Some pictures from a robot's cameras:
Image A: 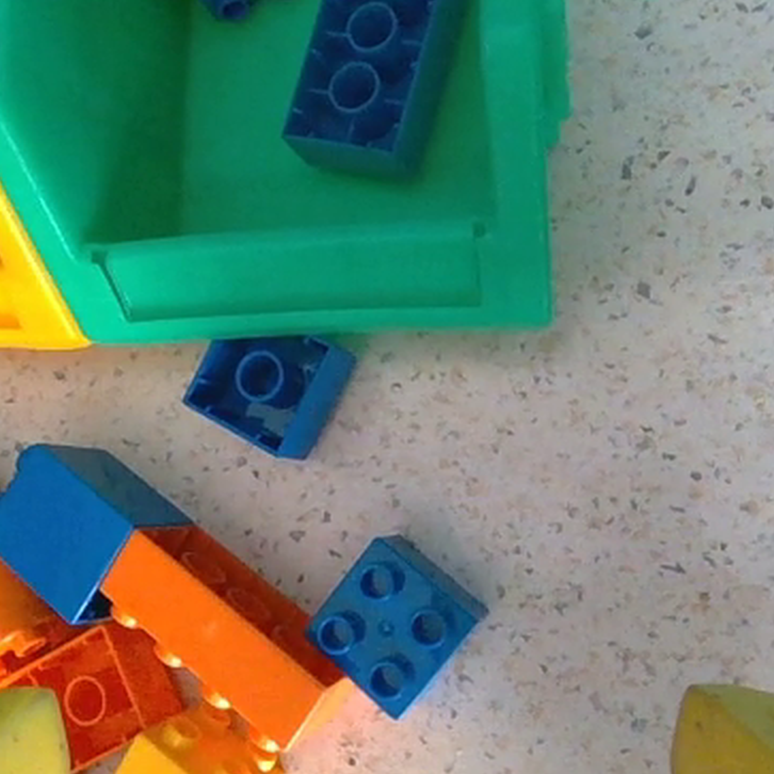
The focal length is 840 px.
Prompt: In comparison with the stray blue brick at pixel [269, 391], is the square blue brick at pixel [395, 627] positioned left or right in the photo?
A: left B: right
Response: B

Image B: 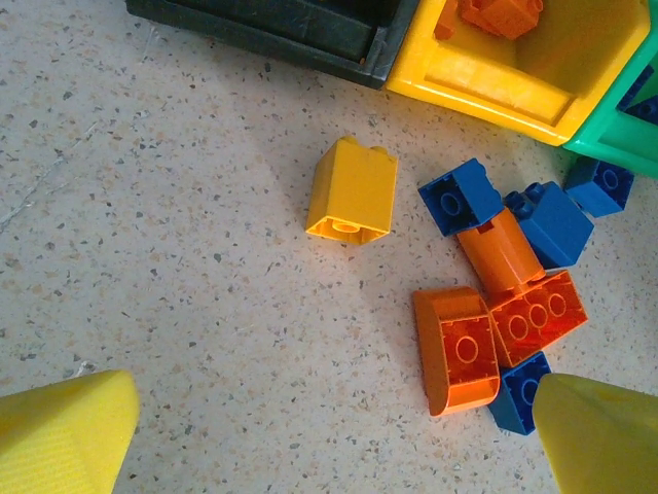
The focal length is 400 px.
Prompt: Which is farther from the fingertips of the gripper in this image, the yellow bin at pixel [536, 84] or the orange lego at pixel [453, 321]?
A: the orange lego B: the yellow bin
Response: B

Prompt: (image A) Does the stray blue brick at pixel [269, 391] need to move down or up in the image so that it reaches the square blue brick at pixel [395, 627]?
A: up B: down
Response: B

